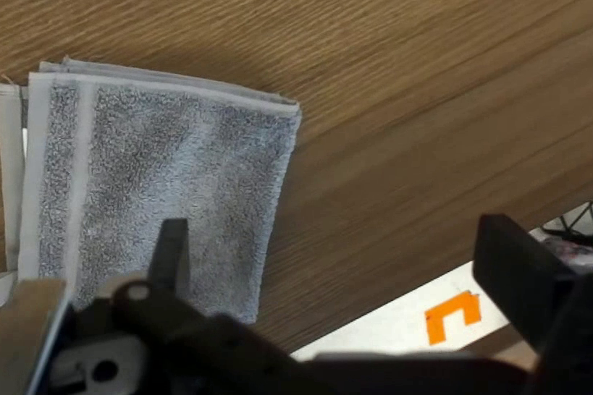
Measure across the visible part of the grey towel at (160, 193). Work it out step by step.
Physical size ≈ 16.0 cm
Endpoints: (25, 178), (275, 207)
Apparent size = √((275 - 25)² + (207 - 178)²) = 252 px
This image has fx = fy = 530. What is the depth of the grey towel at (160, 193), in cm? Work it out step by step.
Depth = focal length × physical size / apparent size = 530 × 16.0 / 252 = 33.7 cm
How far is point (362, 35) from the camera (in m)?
0.35
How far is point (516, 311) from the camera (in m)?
0.14
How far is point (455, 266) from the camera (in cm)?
43.3
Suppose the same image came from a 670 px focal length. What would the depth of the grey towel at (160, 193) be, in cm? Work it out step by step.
Depth = focal length × physical size / apparent size = 670 × 16.0 / 252 = 42.5 cm
